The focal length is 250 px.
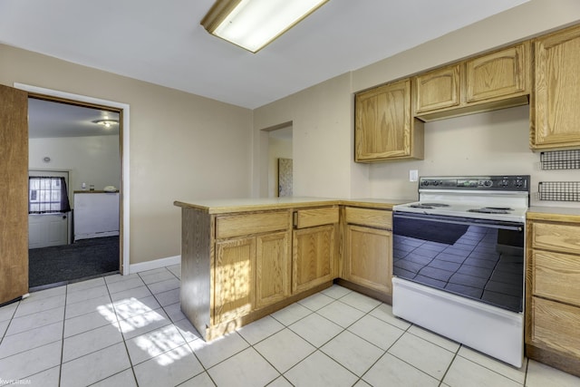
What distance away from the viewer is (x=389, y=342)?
1741 millimetres

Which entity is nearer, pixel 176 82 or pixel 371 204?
pixel 371 204

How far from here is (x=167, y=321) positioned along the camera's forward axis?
1981 millimetres

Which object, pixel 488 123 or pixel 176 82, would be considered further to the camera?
pixel 176 82

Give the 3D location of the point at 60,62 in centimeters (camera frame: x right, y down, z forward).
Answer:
(-233, -132, 252)

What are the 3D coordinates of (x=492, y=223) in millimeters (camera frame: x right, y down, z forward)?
(1269, 187, 1559)

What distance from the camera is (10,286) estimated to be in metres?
2.24

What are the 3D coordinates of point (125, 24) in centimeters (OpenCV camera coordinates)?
(-132, -135, 200)

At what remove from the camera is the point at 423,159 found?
259 centimetres

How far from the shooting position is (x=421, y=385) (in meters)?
1.36

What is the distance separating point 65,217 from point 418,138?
674 centimetres

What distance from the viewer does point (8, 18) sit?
1.93 metres

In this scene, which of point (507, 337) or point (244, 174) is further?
point (244, 174)

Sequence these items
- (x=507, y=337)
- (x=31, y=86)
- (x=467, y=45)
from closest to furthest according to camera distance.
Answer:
1. (x=507, y=337)
2. (x=467, y=45)
3. (x=31, y=86)

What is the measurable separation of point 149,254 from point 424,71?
12.1 ft

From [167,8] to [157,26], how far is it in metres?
0.28

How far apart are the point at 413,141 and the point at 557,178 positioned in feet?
3.46

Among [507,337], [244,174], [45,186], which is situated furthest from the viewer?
[45,186]

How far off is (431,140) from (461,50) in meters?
0.81

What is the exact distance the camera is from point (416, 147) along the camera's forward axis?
2.48m

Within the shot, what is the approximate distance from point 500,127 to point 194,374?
2942mm

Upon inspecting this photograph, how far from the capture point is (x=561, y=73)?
166cm

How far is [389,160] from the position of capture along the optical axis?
9.02 ft
